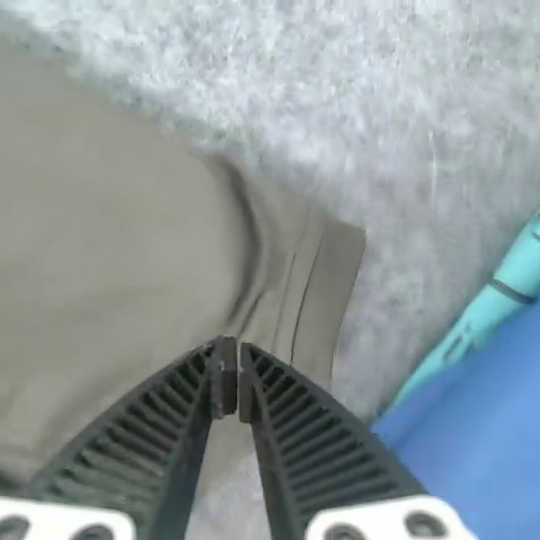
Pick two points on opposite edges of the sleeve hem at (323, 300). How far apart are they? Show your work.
Real size: about 1.9 cm
Endpoints: (303, 295), (347, 306)
Apparent size = sqrt((347 - 303)^2 + (306 - 295)^2) = 45 px
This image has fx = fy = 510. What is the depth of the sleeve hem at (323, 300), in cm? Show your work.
Distance = focal length * real size / apparent size = 510 * 1.9 / 45 = 21.5 cm
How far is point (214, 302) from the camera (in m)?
0.17
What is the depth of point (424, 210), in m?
0.20
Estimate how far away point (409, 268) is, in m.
0.21
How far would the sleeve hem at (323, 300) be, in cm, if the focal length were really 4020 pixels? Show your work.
Distance = focal length * real size / apparent size = 4020 * 1.9 / 45 = 169.7 cm
